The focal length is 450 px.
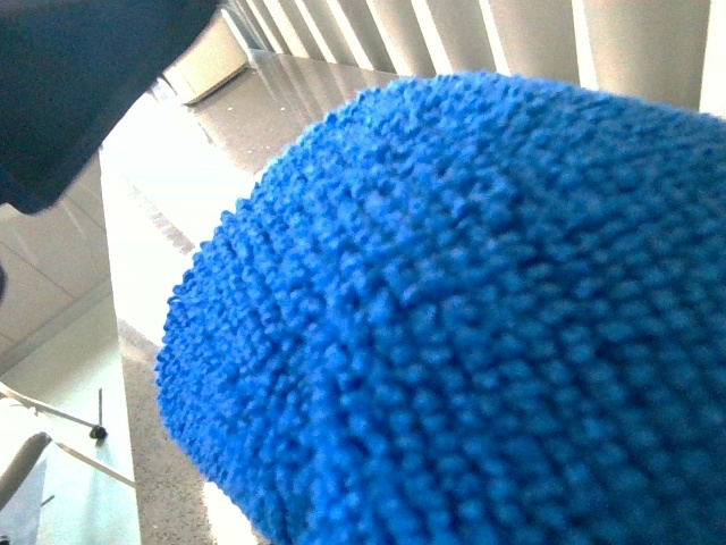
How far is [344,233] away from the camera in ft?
0.24

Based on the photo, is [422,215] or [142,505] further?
[142,505]

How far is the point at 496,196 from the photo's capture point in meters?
0.07

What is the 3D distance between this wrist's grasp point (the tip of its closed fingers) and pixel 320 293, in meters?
0.04

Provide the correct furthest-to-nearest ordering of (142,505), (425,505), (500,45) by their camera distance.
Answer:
1. (500,45)
2. (142,505)
3. (425,505)

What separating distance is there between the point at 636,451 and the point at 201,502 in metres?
0.41

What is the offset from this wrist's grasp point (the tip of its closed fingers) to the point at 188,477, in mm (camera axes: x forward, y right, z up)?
(312, -168, -160)

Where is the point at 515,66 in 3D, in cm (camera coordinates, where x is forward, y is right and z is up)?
(59.1, 20.0, 27.9)

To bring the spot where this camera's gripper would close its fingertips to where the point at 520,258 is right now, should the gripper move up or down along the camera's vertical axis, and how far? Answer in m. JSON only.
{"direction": "up", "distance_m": 0.025}

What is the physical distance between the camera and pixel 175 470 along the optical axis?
0.42 meters

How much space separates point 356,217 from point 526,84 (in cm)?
4.4

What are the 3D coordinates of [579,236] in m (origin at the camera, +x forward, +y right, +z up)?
(0.065, 0.031, 0.006)

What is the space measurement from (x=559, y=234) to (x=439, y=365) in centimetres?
2.6

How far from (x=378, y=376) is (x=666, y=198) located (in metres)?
0.05

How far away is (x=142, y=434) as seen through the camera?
0.48 meters

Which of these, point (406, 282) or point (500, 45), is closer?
point (406, 282)

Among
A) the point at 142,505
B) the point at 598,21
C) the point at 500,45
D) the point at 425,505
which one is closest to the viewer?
the point at 425,505

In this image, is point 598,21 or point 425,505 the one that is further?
point 598,21

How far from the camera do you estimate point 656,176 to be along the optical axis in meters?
0.07

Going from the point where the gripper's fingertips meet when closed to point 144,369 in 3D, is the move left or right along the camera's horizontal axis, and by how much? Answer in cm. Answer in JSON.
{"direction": "left", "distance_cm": 28.2}

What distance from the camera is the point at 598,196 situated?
0.220 ft

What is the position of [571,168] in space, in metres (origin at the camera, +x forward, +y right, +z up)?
(0.070, 0.032, 0.017)

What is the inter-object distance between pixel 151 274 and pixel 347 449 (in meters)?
0.76

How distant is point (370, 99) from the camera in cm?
9.5

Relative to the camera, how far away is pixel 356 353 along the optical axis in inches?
2.55

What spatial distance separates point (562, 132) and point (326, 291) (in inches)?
1.89

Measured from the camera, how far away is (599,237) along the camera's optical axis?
6.4cm
